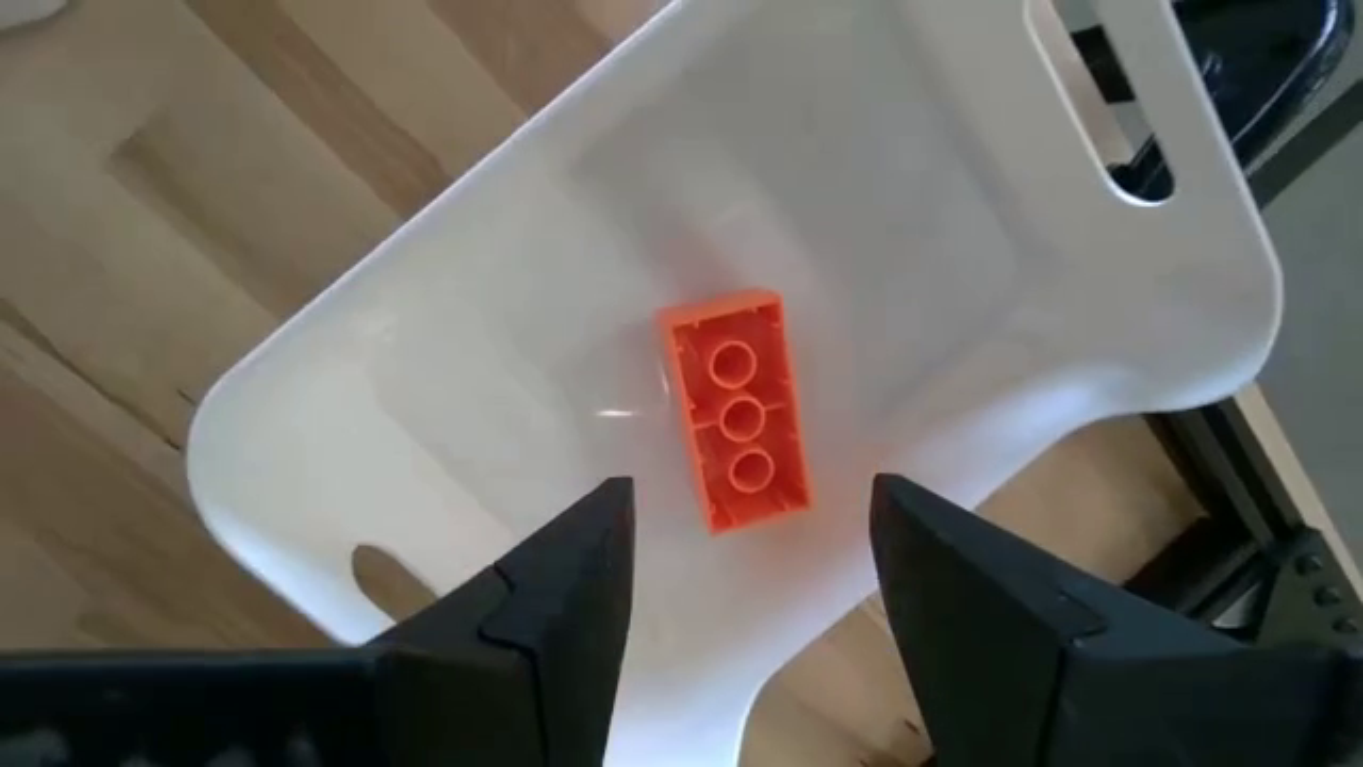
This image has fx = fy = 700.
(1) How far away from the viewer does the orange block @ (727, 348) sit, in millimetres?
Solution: Roughly 189 millimetres.
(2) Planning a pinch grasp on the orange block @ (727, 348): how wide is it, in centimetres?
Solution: 3.3 centimetres
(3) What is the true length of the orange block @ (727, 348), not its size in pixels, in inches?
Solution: Best guess, 2.6 inches.
